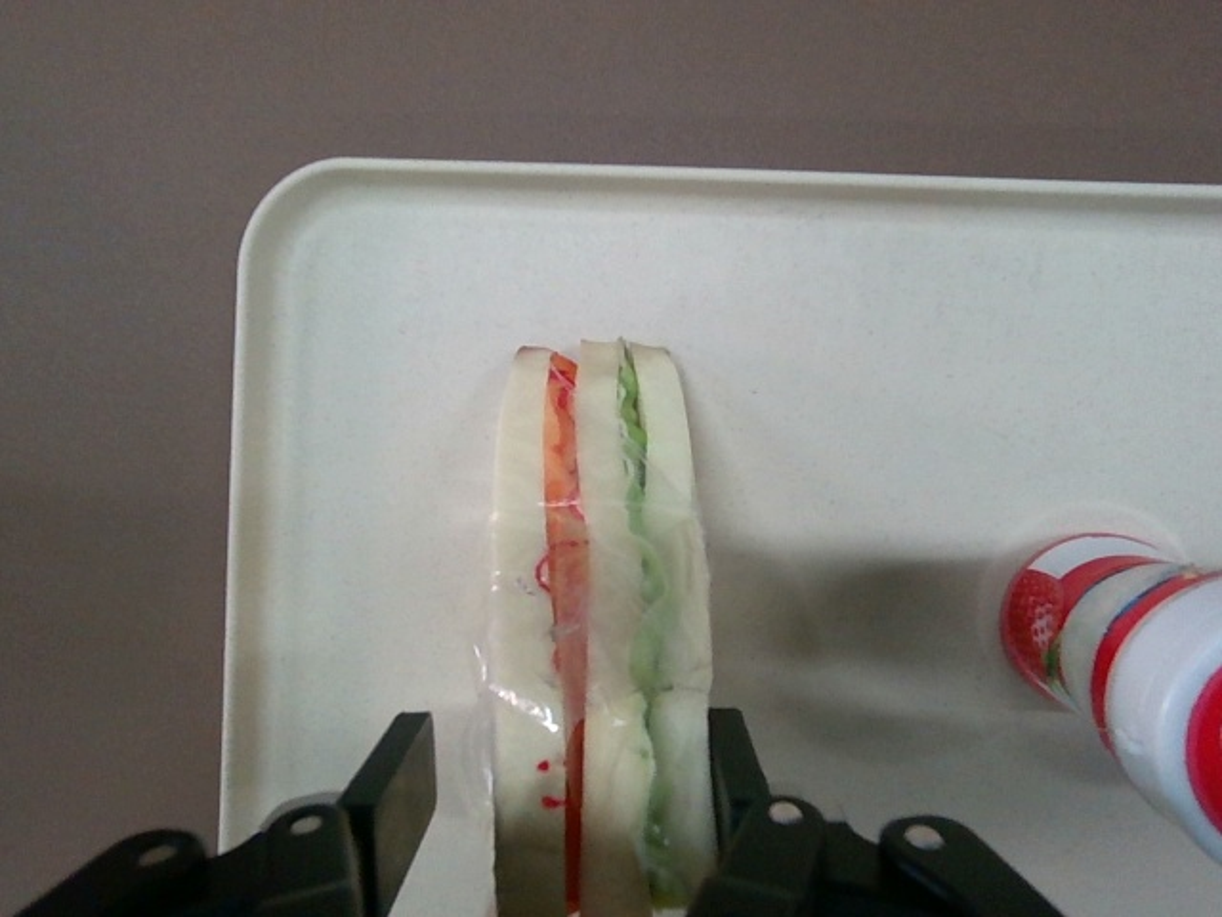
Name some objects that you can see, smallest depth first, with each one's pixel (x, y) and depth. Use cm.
- wrapped sandwich: [600, 656]; 13.2 cm
- red and white bottle: [1123, 633]; 15.7 cm
- white tray: [896, 386]; 21.0 cm

